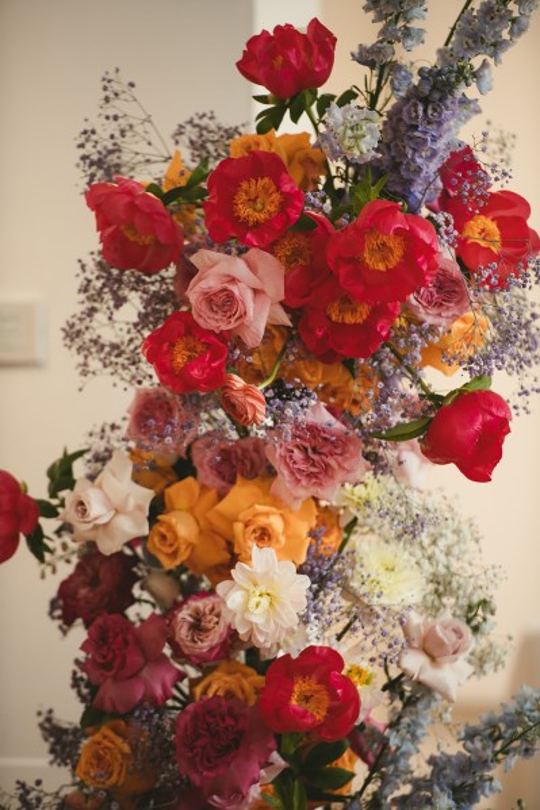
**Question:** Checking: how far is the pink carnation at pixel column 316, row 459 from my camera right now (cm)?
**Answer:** 134 cm

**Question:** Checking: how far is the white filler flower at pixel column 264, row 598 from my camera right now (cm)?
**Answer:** 130 cm

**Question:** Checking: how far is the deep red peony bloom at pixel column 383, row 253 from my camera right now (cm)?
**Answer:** 125 cm

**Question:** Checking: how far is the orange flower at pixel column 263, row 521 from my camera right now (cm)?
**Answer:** 136 cm

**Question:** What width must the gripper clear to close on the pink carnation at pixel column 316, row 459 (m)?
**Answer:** 0.10 m

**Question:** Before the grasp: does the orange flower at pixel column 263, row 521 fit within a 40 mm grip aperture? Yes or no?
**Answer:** No

